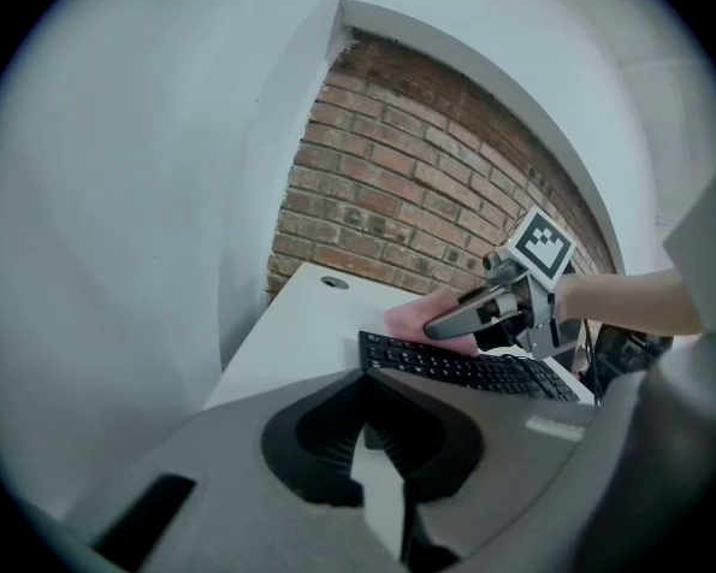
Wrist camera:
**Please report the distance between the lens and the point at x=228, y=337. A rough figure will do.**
37 cm

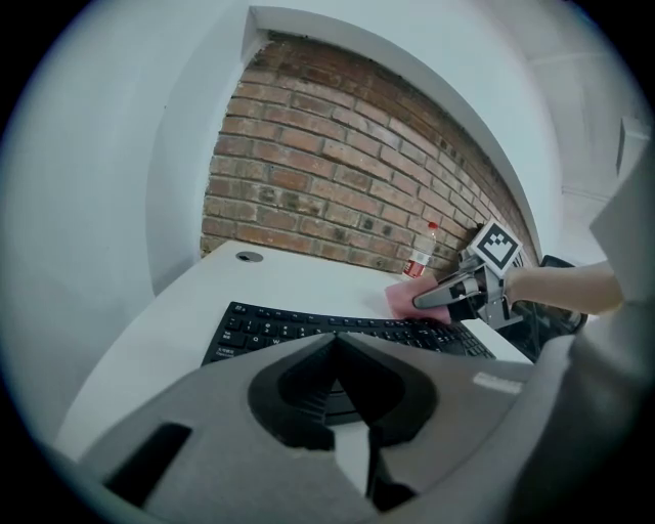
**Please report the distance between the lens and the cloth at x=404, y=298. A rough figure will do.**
26 cm

